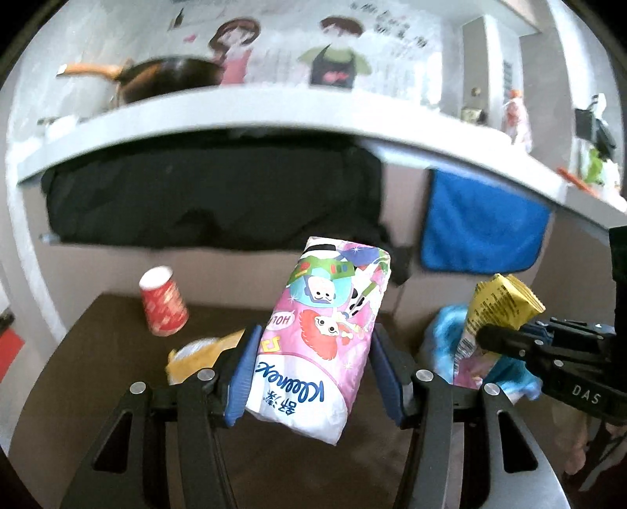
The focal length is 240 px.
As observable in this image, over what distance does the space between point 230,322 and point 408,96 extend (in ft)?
3.096

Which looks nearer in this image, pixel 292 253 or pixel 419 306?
pixel 292 253

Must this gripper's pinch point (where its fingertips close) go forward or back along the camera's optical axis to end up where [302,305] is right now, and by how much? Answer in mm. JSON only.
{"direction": "back", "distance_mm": 19}

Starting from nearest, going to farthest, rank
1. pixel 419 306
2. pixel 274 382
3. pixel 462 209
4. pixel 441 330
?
pixel 274 382 < pixel 462 209 < pixel 441 330 < pixel 419 306

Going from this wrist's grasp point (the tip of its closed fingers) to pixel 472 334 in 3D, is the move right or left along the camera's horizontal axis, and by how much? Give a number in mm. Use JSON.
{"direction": "right", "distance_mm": 110}

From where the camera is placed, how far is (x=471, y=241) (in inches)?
13.73

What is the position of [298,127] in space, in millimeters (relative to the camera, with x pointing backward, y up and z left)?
(-265, 171, 19)

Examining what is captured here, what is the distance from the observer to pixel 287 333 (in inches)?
4.04

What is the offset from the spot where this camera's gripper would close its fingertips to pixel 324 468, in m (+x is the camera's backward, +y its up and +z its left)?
(-0.044, -0.167, -0.010)

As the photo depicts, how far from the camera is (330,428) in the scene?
84mm

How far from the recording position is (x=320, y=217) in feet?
1.077

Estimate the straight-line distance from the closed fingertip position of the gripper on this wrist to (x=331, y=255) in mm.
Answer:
41

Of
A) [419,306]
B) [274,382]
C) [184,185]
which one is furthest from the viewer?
[419,306]

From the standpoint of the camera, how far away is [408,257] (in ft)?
1.221

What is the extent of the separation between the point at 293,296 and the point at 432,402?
0.258ft

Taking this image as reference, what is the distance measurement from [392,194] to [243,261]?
0.244 meters

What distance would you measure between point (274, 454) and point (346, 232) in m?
0.293

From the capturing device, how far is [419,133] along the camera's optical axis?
262 millimetres

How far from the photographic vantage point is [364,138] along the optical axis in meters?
0.293

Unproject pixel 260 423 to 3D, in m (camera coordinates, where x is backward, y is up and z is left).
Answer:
(-0.215, -0.173, 0.058)

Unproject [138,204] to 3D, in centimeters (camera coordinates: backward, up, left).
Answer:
(-28.6, 9.1, 26.5)

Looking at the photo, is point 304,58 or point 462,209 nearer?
point 462,209

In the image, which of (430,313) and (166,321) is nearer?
(166,321)

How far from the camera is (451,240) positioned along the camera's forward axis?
0.345 meters

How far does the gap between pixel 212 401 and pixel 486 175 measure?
460mm

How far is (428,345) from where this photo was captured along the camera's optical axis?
341 millimetres

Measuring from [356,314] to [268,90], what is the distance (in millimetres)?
273
